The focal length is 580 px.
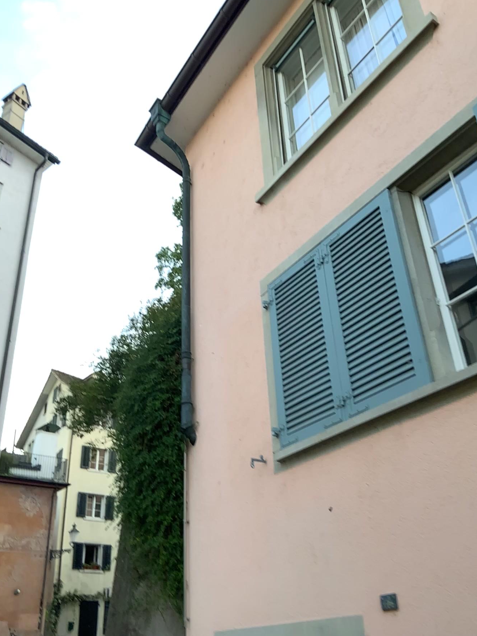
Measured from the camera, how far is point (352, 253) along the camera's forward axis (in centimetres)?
408

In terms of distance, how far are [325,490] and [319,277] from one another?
1.54 m

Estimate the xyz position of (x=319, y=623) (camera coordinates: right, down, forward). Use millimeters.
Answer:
(492, 1844, 3452)

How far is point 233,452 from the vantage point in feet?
15.6

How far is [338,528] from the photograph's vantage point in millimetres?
3520

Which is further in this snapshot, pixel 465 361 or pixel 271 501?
pixel 271 501

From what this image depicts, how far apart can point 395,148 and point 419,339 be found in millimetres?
1425

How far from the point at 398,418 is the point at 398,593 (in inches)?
37.2

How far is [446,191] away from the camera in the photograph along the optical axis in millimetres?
4399

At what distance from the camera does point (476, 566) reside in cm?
272

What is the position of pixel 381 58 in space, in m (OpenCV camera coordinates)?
(1.06, -1.92, 4.30)

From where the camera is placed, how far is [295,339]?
14.4ft

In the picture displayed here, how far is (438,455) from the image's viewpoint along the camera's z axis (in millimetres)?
3052

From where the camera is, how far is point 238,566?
14.1 ft

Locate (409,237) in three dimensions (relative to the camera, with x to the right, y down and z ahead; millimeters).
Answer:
(1101, -522, 3719)

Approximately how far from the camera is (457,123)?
139 inches

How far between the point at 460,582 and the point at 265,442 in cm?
187

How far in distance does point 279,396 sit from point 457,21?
2.82 m

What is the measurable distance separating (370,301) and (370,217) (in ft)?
2.01
